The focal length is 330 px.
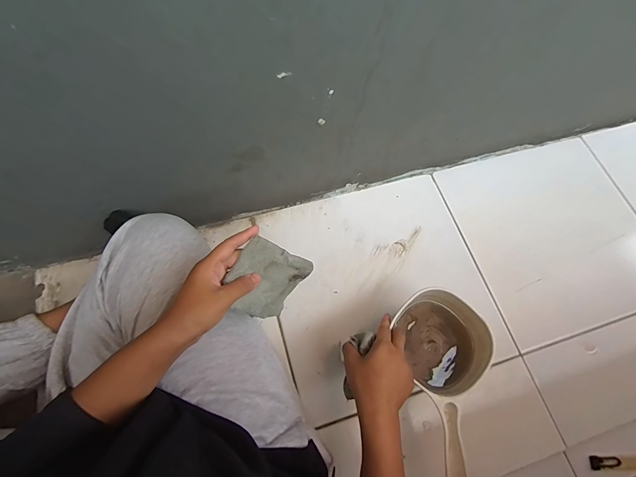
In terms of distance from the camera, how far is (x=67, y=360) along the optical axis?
1.490 ft

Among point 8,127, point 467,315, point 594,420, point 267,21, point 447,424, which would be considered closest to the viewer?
point 267,21

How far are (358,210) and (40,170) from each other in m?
0.52

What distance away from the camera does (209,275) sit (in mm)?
352

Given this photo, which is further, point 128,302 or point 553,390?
point 553,390

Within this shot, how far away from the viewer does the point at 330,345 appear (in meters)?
0.59

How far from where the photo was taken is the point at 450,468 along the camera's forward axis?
444 millimetres

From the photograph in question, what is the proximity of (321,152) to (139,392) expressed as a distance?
41.3 cm

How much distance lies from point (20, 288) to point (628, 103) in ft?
4.46

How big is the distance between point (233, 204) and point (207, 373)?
0.32 metres

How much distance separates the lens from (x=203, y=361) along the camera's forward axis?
404 millimetres

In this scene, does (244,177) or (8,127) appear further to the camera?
(244,177)

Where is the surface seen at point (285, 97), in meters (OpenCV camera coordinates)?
(-0.041, -0.178, 0.417)

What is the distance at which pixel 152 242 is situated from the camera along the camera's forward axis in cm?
42.9

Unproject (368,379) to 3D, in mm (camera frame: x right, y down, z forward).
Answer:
(62, 173, 403)

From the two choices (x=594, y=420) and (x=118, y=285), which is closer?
(x=118, y=285)

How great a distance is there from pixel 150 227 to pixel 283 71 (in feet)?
0.86

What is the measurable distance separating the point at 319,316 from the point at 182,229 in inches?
11.31

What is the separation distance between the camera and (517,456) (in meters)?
0.54

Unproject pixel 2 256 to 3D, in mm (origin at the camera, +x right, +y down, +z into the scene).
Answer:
(-517, 29, 541)

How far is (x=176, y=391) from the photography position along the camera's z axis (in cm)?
39.4

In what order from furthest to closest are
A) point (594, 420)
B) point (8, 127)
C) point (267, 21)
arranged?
point (594, 420) > point (8, 127) > point (267, 21)

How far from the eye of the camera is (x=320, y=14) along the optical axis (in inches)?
13.24
